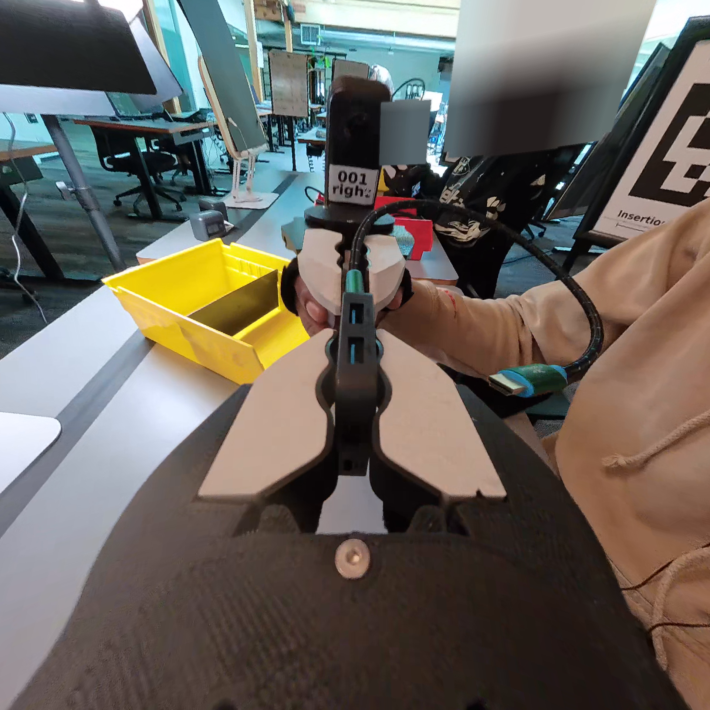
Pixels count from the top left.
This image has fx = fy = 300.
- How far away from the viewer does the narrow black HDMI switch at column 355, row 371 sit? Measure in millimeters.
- 95 mm
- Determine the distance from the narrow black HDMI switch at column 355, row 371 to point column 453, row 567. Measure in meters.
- 0.057 m
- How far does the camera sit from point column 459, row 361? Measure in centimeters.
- 38.4 cm
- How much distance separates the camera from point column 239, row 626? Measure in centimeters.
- 4.2 cm
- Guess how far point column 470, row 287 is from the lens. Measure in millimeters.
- 1103 mm
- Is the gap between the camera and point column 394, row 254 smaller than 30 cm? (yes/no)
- yes
